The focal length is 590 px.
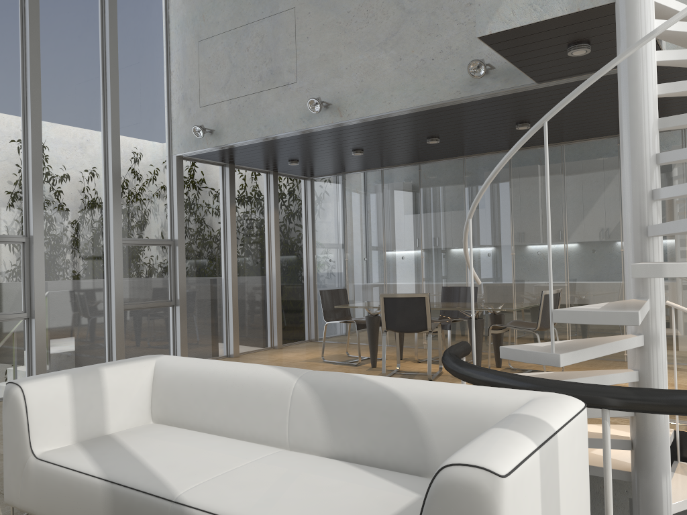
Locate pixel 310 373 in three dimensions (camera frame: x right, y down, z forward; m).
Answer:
(-0.16, 0.56, 2.88)

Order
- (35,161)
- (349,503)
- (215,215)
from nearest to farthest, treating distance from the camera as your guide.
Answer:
(349,503)
(35,161)
(215,215)

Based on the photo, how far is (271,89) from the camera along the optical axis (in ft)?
21.7

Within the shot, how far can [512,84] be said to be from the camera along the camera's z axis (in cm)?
504

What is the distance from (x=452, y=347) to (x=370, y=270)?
546cm

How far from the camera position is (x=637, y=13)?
10.8 feet

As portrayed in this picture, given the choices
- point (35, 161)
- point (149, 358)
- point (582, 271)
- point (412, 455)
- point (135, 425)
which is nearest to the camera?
point (412, 455)

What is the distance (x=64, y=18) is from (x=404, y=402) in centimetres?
611

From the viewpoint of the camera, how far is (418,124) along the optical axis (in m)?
6.25

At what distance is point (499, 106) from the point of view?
5.62 metres

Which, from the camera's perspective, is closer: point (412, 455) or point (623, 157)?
point (412, 455)

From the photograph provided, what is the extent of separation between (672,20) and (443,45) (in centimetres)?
314

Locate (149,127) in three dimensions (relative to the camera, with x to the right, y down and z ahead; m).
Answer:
(-2.40, -1.60, 7.35)

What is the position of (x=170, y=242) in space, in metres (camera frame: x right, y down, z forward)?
(-2.19, -0.19, 7.51)

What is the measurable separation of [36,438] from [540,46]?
385 cm

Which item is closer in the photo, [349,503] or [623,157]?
[349,503]

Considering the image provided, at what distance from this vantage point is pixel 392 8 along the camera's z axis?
570cm

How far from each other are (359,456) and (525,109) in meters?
4.29

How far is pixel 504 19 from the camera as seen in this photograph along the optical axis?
12.4 feet

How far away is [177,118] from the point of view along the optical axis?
7.52 m

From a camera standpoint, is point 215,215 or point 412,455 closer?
point 412,455

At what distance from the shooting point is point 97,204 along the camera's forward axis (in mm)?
6746

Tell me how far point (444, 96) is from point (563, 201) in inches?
114
